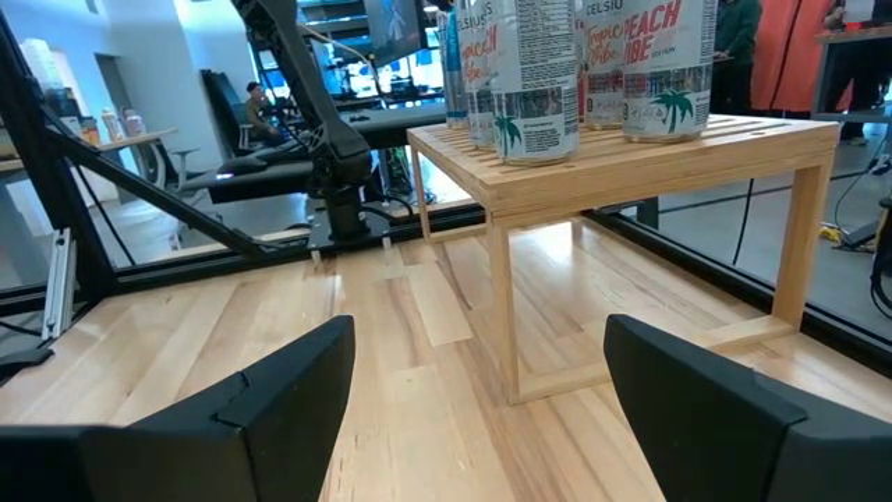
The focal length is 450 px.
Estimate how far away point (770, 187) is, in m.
3.367
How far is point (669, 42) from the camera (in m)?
0.288
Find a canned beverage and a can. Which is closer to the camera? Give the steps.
Canned beverage: pixel (481, 133), depth ~ 37.2 cm
Can: pixel (671, 25), depth ~ 28.4 cm
Comparison: 28.4 < 37.2
Answer: can
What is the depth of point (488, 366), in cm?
38.4
